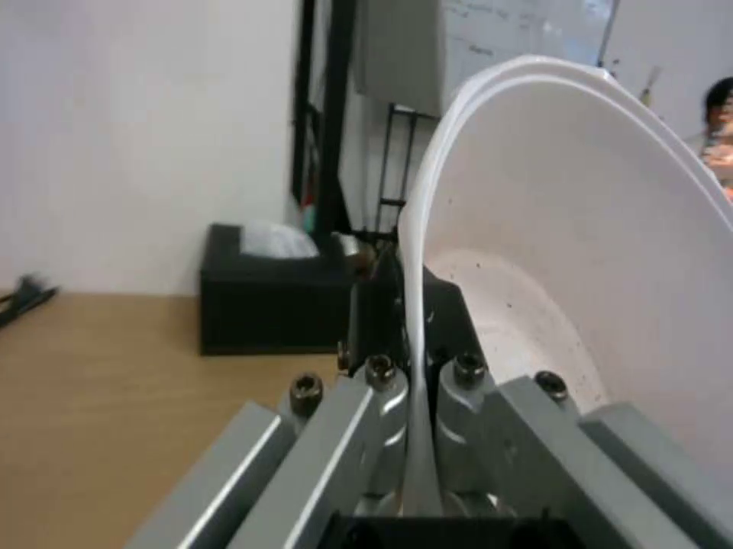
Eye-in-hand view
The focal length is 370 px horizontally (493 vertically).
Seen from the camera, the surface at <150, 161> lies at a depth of 50.7 centimeters.
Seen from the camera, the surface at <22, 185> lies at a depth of 47.8 centimeters.
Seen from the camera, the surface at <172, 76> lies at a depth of 48.2 centimeters.
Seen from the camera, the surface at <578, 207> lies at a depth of 21.9 centimeters.
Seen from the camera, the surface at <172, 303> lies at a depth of 56.8 centimeters.
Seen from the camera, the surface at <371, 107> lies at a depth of 272.3 centimeters.
